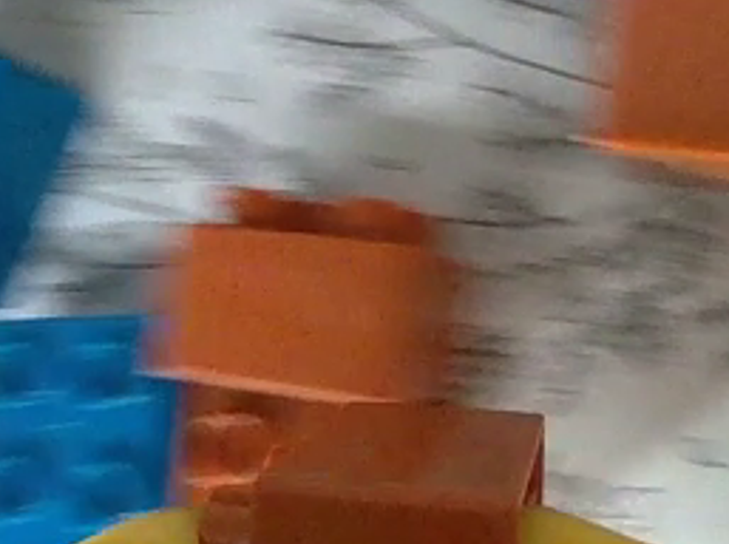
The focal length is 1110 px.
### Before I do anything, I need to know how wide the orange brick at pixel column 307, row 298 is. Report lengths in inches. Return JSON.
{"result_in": 1.0}

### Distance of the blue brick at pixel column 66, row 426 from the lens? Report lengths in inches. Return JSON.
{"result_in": 6.1}

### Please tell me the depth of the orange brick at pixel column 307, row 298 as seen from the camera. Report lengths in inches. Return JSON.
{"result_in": 5.2}

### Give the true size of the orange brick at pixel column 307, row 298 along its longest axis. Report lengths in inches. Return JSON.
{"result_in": 1.4}

